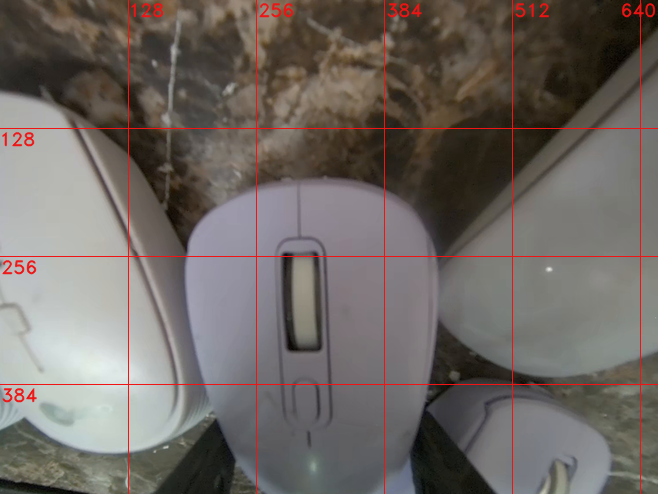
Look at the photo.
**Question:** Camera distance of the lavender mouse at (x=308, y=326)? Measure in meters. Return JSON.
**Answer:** {"answer_m": 0.063}

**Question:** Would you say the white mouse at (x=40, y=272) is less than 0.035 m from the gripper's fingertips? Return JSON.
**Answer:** {"answer": false}

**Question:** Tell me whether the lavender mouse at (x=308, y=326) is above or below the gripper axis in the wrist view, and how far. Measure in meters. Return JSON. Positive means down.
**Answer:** {"down_m": -0.048}

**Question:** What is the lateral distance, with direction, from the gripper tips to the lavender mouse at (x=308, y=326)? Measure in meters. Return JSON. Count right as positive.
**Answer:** {"right_m": -0.003}

